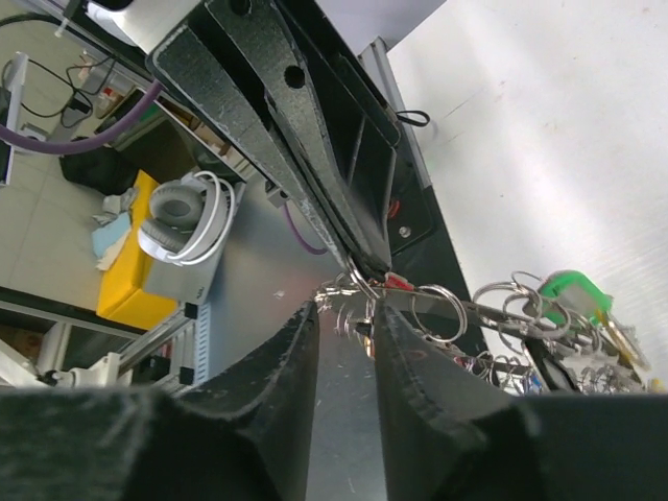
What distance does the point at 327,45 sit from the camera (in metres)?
0.199

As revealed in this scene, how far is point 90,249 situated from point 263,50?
2.806 meters

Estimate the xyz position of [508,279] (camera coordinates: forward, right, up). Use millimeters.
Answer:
(421, 166, -27)

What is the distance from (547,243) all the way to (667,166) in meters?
0.111

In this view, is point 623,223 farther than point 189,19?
Yes

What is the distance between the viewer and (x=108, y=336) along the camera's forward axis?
8.530 feet

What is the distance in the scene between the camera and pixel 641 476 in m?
0.028

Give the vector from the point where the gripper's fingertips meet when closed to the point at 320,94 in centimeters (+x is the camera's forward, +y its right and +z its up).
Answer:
(5.0, -1.0, 8.8)

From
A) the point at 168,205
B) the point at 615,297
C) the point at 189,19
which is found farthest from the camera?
the point at 168,205

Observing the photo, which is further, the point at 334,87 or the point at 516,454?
the point at 334,87

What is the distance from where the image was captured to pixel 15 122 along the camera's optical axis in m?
0.583

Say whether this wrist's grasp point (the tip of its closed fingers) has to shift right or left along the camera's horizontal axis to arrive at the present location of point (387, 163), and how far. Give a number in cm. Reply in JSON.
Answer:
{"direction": "right", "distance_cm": 2.1}

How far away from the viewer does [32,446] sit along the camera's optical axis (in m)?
0.031

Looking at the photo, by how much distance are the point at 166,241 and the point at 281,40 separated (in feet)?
2.382

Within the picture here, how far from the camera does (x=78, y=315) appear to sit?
2.460 metres

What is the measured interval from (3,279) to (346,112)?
2.639m

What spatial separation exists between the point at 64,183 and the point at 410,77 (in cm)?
263.5

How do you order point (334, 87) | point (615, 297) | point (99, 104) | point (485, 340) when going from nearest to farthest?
point (334, 87), point (615, 297), point (485, 340), point (99, 104)

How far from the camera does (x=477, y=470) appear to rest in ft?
0.124

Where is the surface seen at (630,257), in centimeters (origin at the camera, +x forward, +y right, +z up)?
(35.2, 24.0, -0.5)

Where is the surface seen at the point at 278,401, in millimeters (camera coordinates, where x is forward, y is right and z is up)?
(69, -9, -23)

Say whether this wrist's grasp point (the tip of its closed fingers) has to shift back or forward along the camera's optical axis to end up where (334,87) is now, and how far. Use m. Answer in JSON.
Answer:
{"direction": "forward", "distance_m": 0.051}

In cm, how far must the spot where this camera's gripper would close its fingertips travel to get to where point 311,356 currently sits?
4.5

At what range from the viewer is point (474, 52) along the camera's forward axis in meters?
0.567

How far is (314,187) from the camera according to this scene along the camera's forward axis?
171 millimetres

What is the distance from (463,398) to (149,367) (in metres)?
0.901

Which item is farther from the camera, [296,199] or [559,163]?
[559,163]
